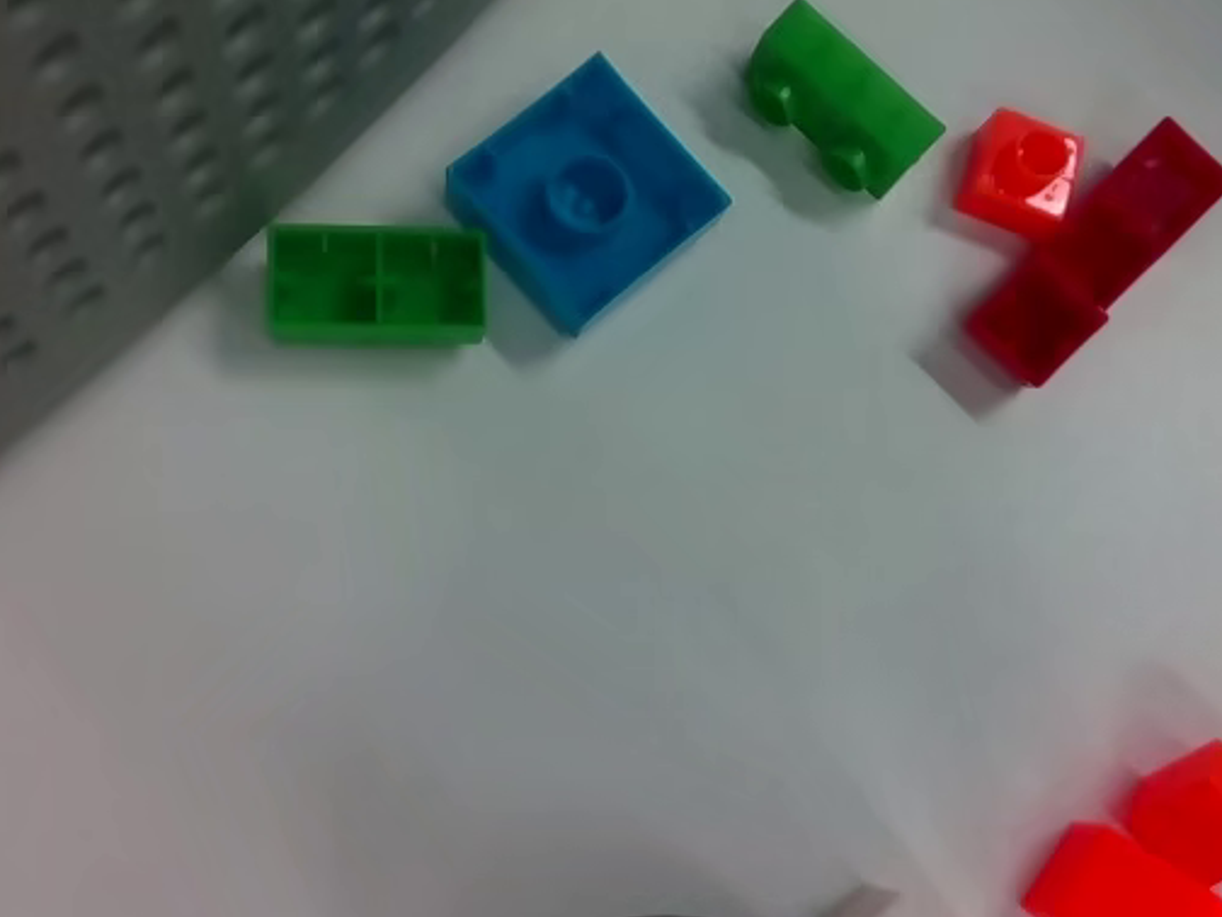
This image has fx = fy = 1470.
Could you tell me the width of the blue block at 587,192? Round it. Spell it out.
Three centimetres
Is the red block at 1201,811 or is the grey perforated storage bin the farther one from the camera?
The red block
